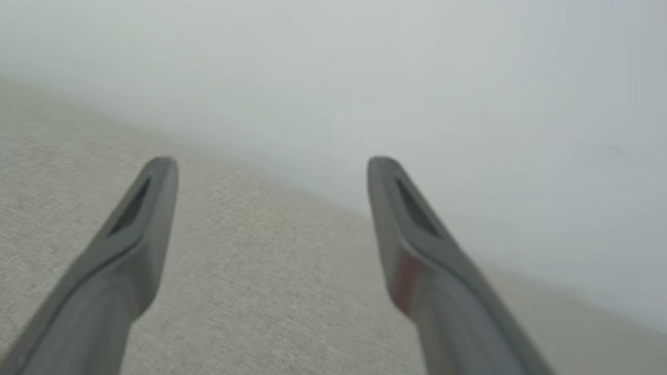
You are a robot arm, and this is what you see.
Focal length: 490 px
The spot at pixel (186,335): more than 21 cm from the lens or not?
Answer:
yes
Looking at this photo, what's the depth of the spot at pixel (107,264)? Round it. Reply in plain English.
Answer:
The camera's distance to the spot at pixel (107,264) comes out to 8 cm.
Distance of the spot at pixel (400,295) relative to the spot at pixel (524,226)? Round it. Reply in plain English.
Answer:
The direct distance between the spot at pixel (524,226) and the spot at pixel (400,295) works out to 56 cm.
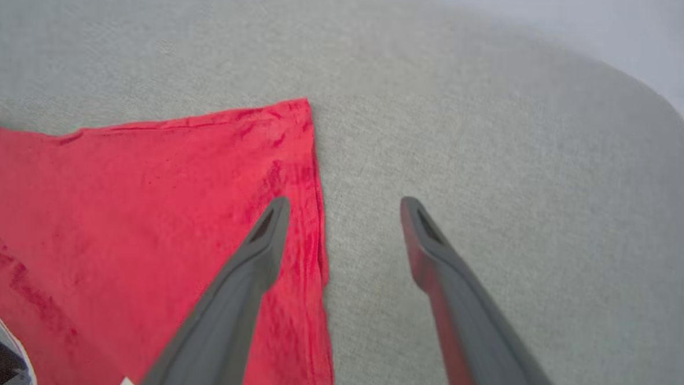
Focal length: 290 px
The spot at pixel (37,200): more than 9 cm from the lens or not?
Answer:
yes
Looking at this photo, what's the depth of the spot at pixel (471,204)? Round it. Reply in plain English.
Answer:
The camera's distance to the spot at pixel (471,204) comes out to 24 cm.
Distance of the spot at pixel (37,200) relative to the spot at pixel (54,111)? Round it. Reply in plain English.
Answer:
The direct distance between the spot at pixel (54,111) and the spot at pixel (37,200) works out to 9 cm.
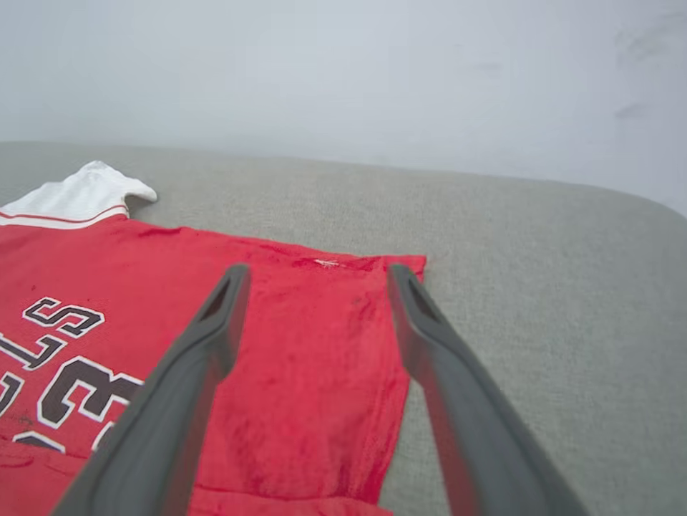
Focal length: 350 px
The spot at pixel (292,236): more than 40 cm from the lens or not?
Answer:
no
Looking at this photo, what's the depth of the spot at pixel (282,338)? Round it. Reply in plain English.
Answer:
The camera's distance to the spot at pixel (282,338) comes out to 24 cm.
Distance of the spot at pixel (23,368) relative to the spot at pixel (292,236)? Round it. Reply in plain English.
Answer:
The direct distance between the spot at pixel (292,236) and the spot at pixel (23,368) works out to 22 cm.
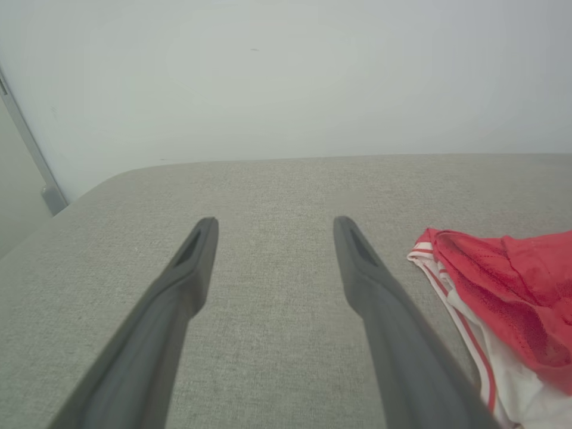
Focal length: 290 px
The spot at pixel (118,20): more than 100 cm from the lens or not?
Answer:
no
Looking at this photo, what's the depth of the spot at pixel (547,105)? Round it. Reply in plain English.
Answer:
The camera's distance to the spot at pixel (547,105) comes out to 59 cm.
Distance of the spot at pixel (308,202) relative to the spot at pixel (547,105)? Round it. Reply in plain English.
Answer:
The direct distance between the spot at pixel (547,105) and the spot at pixel (308,202) works out to 62 cm.
